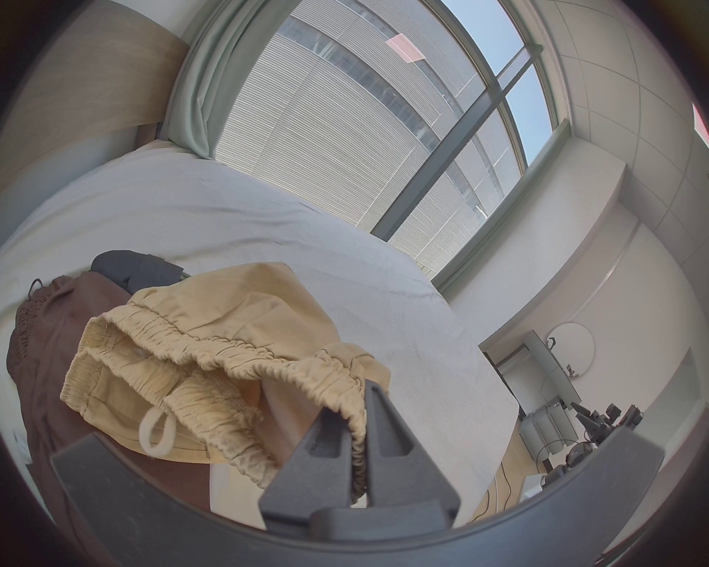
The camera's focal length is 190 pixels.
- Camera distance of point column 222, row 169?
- 27.1 inches.
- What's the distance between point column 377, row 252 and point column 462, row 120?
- 50.5 inches.
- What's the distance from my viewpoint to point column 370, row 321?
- 21.6 inches.
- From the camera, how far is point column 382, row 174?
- 49.3 inches.
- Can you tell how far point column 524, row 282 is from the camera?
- 59.2 inches.
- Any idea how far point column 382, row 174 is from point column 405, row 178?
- 8.2 inches.
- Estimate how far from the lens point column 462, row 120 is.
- 41.9 inches.
